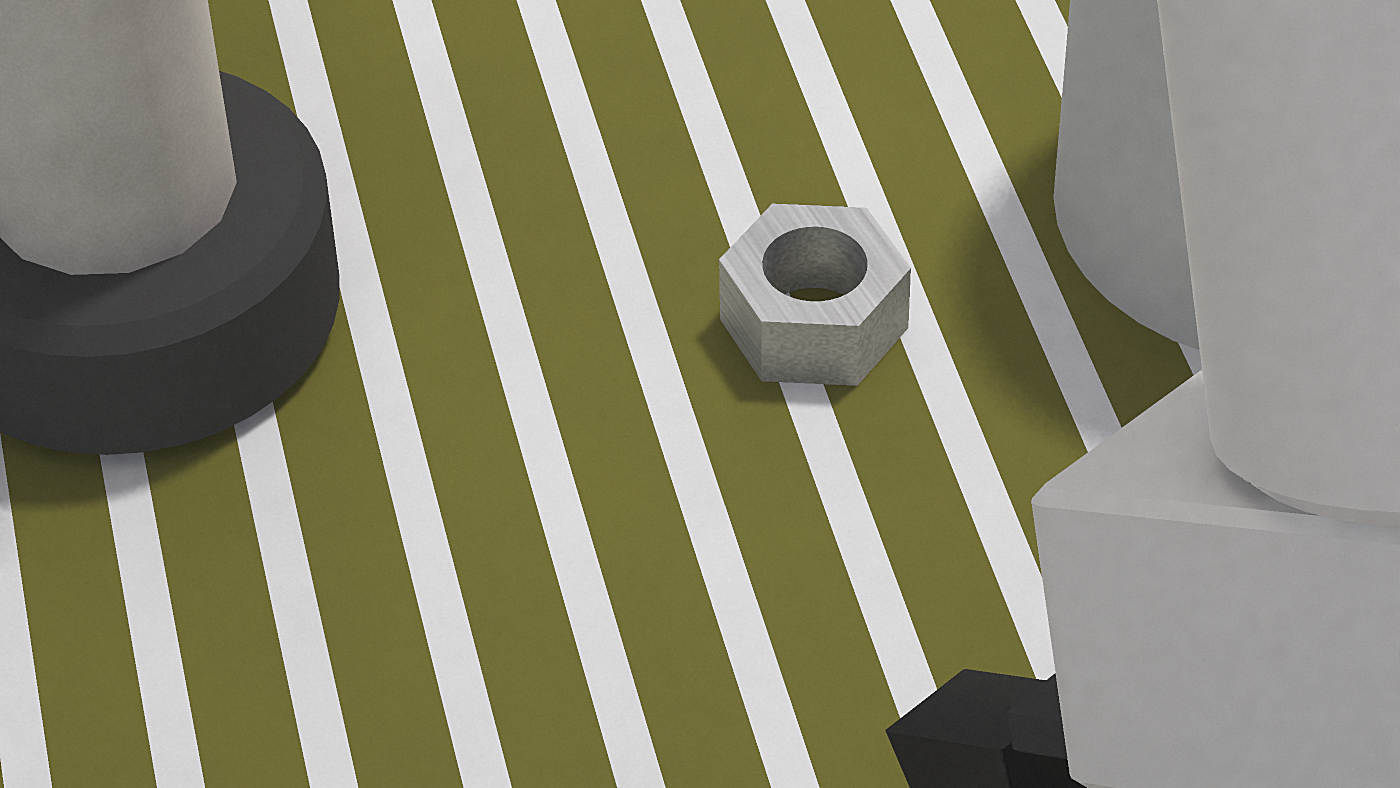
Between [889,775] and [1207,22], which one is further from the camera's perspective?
[889,775]

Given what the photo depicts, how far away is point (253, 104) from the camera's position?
26.15 inches

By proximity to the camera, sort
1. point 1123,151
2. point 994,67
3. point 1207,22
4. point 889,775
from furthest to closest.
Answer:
point 994,67
point 1123,151
point 889,775
point 1207,22

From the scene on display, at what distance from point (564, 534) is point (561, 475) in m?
0.015

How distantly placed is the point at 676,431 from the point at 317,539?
0.072 m

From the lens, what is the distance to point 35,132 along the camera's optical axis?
608 millimetres

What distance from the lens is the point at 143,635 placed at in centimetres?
62.0

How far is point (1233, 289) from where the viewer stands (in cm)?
35.8

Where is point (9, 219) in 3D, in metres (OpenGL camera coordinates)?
(-0.128, 0.032, -0.630)

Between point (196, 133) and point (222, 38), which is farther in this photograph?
point (222, 38)

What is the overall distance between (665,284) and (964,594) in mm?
97

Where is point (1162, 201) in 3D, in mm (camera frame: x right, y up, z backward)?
(87, 36, -643)

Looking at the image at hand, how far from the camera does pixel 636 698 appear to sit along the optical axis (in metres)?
0.608

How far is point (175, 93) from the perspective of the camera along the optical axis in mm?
613

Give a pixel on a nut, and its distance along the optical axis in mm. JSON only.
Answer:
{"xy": [814, 261], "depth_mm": 672}

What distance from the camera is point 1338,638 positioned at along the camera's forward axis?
0.364 metres

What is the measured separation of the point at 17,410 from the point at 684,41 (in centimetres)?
17.1

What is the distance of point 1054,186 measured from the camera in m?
0.691
